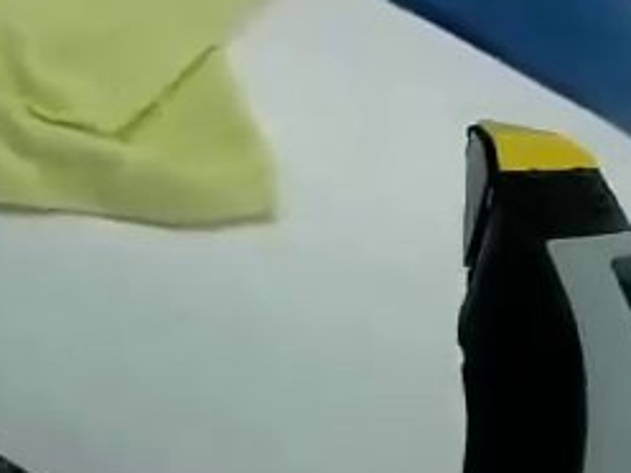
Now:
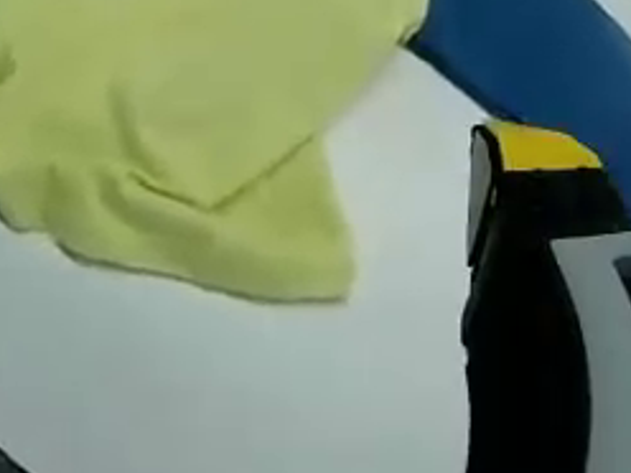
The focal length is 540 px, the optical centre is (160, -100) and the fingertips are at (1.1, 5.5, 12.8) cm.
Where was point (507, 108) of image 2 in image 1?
[421, 1]
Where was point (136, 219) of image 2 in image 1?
[39, 156]
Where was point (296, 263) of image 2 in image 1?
[214, 179]
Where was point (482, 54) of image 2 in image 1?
out of view
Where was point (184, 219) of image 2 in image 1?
[88, 149]
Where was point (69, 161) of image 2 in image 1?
out of view
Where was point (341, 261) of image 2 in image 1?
[261, 170]
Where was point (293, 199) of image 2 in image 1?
[202, 114]
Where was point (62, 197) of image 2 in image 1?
out of view
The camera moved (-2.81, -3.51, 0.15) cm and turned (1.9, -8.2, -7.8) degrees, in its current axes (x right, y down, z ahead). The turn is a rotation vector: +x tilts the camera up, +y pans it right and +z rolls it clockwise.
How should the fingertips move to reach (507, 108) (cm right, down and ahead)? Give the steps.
Same point in image 1: (421, 1)
Lens distortion: too large to triangulate
Depth ≈ 24.5 cm
Right of the camera ≈ 19.8 cm
Down from the camera ≈ 11.8 cm
From the fingertips = (right, down, depth) - fingertips = (19.8, 11.8, 24.5) - (1.1, 5.5, 12.8) = (18.7, 6.3, 11.7) cm
If I closed now, would that point be between the fingertips? no
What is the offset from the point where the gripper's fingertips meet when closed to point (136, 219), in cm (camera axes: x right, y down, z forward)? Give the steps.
Same point in image 1: (39, 156)
Lens distortion: too large to triangulate
Depth ≈ 23.0 cm
Right of the camera ≈ -1.2 cm
Down from the camera ≈ 15.6 cm
From the fingertips = (right, down, depth) - fingertips = (-1.2, 15.6, 23.0) - (1.1, 5.5, 12.8) = (-2.3, 10.1, 10.2) cm
If I closed now, would that point be between the fingertips? no
